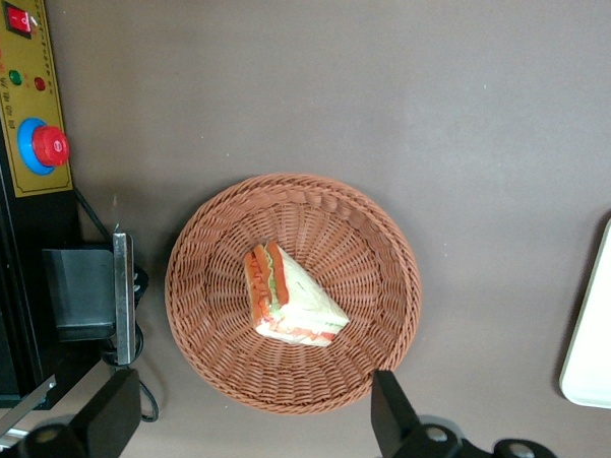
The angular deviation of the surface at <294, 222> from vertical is 85 degrees.
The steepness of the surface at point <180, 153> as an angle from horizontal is 0 degrees.
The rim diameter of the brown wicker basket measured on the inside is 271 millimeters.
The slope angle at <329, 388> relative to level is 56 degrees.
